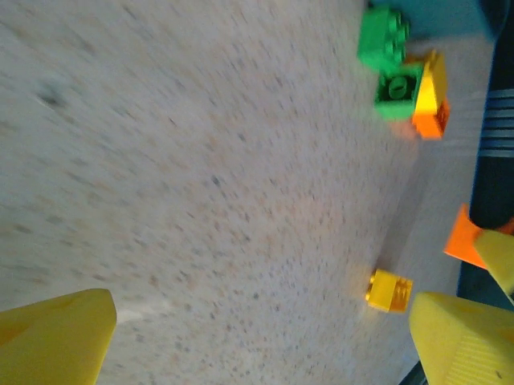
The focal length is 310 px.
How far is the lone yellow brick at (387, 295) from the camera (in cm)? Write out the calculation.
Physical size ~ 3.3 cm
Edges: (383, 310), (394, 274)
Size in the image = sqrt((394 - 383)**2 + (310 - 274)**2) = 38 px
Distance from the camera = focal length * physical size / size in the image = 310 * 3.3 / 38 = 26.9 cm
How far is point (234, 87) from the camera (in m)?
0.149
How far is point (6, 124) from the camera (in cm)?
9.1
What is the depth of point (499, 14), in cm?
24.5
